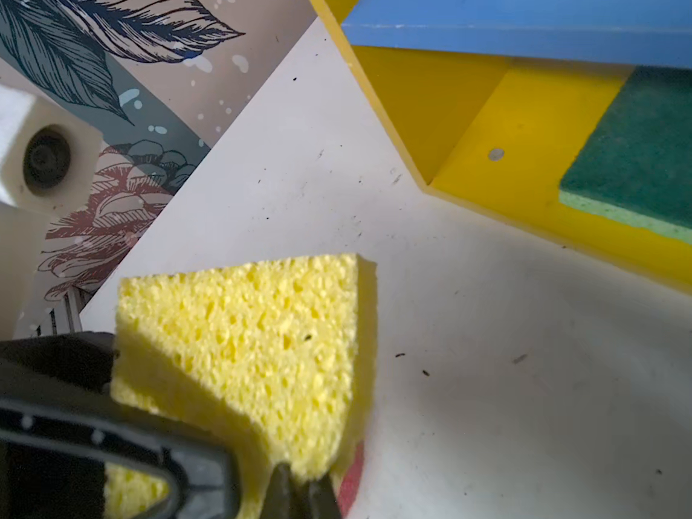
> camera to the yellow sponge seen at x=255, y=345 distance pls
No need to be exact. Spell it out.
four inches
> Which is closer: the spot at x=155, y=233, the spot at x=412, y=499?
the spot at x=412, y=499
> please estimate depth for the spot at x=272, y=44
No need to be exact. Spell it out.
twenty-three inches
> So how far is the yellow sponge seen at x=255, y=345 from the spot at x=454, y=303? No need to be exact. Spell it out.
seven inches
